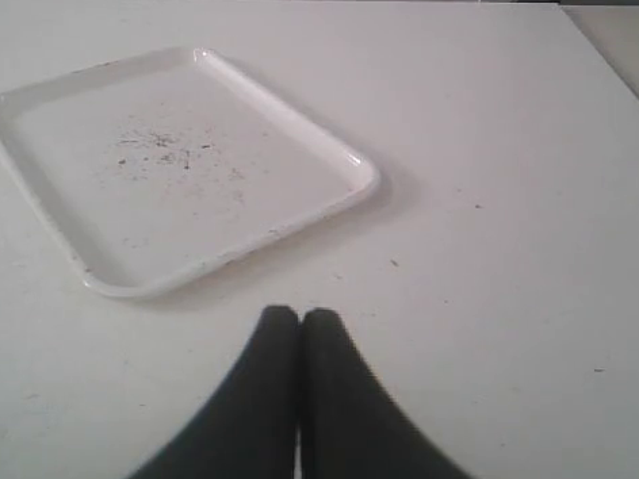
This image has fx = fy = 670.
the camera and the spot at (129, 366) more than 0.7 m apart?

No.

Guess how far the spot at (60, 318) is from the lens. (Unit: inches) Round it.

Maybe 13 in.

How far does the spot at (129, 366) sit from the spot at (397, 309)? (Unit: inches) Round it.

Just about 5 in.

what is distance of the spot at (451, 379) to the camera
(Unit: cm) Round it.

Roughly 32 cm from the viewpoint.

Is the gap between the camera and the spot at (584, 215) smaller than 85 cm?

Yes.

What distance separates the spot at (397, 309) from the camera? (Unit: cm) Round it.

The camera is 35 cm from the spot at (397, 309).

